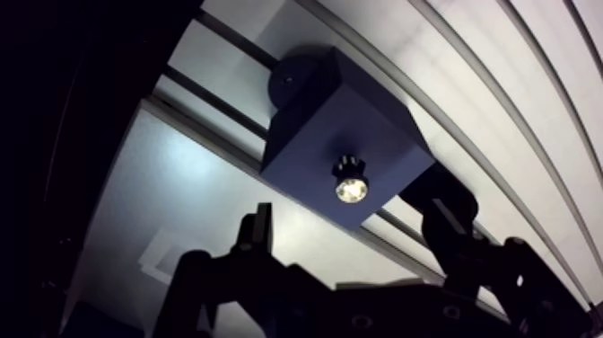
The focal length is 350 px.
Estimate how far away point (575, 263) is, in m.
0.355
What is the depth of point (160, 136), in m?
0.256
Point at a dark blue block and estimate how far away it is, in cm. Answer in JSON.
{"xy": [344, 118], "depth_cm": 17.7}
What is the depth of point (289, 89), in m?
0.231
